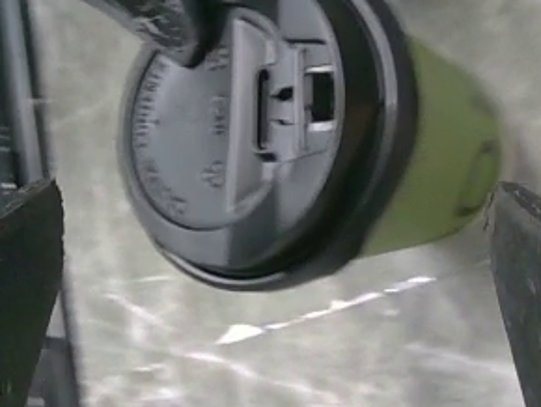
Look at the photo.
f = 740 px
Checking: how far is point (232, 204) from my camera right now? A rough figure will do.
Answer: 18cm
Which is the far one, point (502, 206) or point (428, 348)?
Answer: Point (428, 348)
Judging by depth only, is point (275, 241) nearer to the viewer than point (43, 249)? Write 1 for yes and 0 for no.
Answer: 0
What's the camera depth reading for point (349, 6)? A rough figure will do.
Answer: 17cm
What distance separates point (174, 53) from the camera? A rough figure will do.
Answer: 19cm
